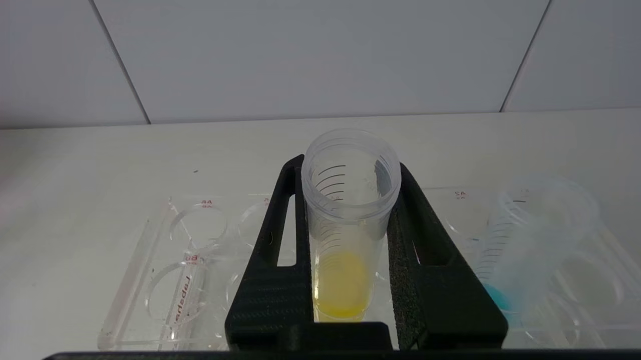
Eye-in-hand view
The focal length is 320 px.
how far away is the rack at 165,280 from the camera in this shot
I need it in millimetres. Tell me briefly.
Seen from the camera, the rack at 165,280 lies at a depth of 233mm.
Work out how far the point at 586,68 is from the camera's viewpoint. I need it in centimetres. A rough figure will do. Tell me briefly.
From where the picture was taken, the point at 586,68 is about 34cm away.
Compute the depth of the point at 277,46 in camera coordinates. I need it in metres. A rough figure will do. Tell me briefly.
The camera sees the point at 277,46 at a depth of 0.31m.
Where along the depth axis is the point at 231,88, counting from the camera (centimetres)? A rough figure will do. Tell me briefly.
The estimated depth of the point at 231,88 from the camera is 34cm.
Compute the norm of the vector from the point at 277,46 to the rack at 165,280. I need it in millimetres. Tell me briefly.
The 3D distance between the point at 277,46 and the rack at 165,280 comes to 228mm.
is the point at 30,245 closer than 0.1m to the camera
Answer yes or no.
no
